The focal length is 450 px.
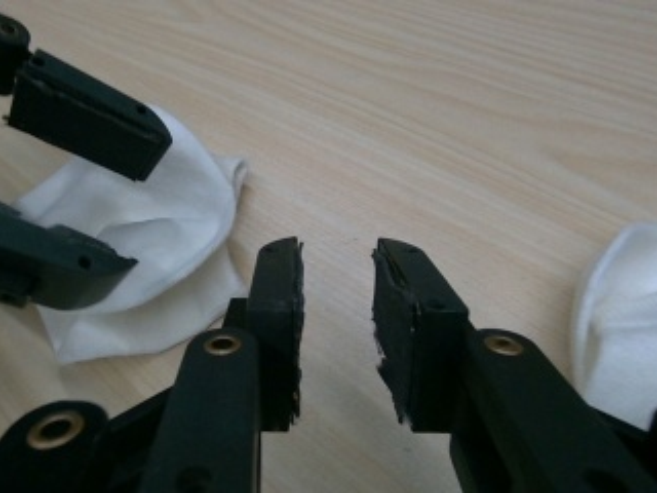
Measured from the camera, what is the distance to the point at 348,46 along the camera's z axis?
0.229 m

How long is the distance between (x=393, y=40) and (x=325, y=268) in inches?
5.57

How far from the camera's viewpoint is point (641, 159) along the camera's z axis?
0.178 meters

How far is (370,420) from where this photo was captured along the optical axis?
12.5 centimetres

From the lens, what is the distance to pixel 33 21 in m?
0.258

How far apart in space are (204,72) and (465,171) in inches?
5.38

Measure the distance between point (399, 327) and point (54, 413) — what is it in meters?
0.052

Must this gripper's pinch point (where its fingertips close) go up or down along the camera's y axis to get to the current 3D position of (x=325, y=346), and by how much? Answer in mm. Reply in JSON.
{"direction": "down", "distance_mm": 24}

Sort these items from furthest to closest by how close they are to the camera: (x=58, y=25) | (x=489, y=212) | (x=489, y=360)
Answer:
1. (x=58, y=25)
2. (x=489, y=212)
3. (x=489, y=360)

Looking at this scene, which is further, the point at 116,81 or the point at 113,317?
the point at 116,81

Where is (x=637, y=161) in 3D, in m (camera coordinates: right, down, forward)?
(0.118, -0.033, 0.178)

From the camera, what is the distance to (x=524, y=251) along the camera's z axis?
0.511 ft

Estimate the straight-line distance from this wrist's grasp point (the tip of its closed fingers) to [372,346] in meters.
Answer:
0.036

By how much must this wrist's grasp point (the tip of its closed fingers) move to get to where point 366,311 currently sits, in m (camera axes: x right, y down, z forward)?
(0.011, 0.014, 0.031)

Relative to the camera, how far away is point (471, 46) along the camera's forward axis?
22.5cm

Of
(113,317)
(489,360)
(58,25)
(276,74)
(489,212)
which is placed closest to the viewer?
(489,360)

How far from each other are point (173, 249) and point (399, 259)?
8.2 cm

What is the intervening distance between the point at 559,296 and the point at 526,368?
3.73 inches

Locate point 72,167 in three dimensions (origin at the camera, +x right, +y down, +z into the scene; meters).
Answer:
(-0.094, -0.029, 0.158)

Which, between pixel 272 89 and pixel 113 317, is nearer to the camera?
pixel 113 317

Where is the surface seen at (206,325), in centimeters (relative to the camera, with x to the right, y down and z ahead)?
(-3.9, 2.5, 14.0)

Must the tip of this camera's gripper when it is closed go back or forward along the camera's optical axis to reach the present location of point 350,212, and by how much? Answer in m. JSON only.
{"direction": "forward", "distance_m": 0.055}

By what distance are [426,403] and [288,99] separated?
166 millimetres

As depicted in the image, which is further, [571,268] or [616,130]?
[616,130]

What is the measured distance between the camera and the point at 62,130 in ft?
0.390

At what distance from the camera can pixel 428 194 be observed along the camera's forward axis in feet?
0.562

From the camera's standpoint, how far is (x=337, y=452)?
0.395ft
